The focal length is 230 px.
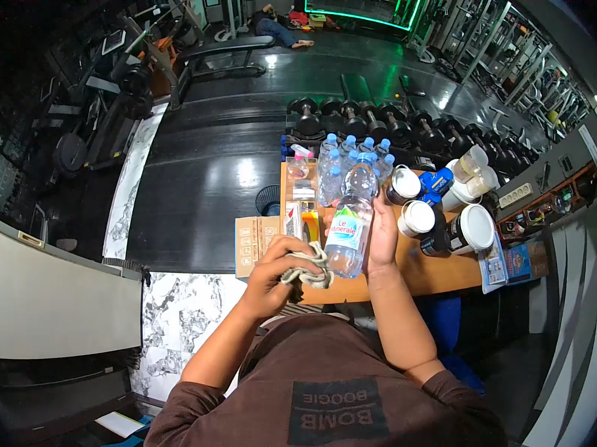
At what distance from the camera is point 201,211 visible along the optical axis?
1.675m

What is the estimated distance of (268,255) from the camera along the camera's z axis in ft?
1.084

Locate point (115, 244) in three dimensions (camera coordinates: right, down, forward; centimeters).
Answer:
(-162.5, 16.2, 155.3)

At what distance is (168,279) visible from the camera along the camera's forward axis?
4.979 ft

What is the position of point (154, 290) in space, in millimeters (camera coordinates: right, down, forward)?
(-1131, 510, 1489)

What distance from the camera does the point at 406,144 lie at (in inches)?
38.90

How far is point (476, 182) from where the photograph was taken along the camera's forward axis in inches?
28.07

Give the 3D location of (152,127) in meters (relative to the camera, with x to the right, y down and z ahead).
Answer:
(-1.636, -1.109, 2.040)

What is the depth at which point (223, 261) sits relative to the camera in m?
1.556

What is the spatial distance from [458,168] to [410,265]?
450 mm

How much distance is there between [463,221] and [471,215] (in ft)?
0.156

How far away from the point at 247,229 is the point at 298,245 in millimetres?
1013

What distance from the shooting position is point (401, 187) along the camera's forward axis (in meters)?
0.828

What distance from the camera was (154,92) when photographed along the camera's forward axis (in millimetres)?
1829

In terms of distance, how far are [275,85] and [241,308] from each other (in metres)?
2.725

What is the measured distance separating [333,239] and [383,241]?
78 millimetres

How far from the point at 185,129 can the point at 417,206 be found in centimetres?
223.8

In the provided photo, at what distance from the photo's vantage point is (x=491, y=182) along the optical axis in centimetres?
65.6
